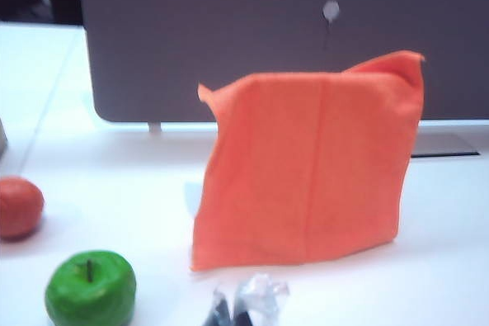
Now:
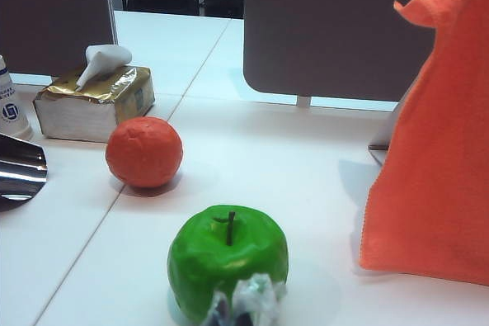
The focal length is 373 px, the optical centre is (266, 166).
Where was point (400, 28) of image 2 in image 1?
[224, 69]
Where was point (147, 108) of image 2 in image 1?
[0, 152]
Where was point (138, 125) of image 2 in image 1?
[0, 188]
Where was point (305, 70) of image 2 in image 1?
[152, 103]
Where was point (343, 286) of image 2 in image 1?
[181, 287]
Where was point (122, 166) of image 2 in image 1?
out of view
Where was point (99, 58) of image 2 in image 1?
out of view
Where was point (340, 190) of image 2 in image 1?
[183, 210]
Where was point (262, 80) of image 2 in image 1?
[114, 113]
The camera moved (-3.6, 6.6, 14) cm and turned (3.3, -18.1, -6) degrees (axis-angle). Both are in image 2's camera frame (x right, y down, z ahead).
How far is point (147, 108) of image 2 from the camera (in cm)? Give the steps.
Match in image 1: (0, 152)
Lens distortion: small
Without the rotation = (0, 152) rotated by (-3.3, 18.1, 6) degrees = (151, 156)
Parallax in y = 156 − 108 = 48 px
Pixels from centre = 156 − 166 = -10 px
Depth = (focal length × move down − pixels from centre × move ahead) ÷ parallax = (373 × 6.6 − (-10) × 14) ÷ 48 = (2461.8 − (-140)) ÷ 48 = 2601.8 ÷ 48 = 54.2 cm
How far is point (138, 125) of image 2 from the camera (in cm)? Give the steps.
Match in image 1: (0, 188)
Lens distortion: small
Without the rotation = (0, 188) rotated by (-3.3, 18.1, 6) degrees = (147, 187)
Parallax in y = 187 − 125 = 62 px
Pixels from centre = 187 − 166 = 21 px
Depth = (focal length × move down − pixels from centre × move ahead) ÷ parallax = (373 × 6.6 − 21 × 14) ÷ 62 = (2461.8 − 294) ÷ 62 = 2167.8 ÷ 62 = 35.0 cm
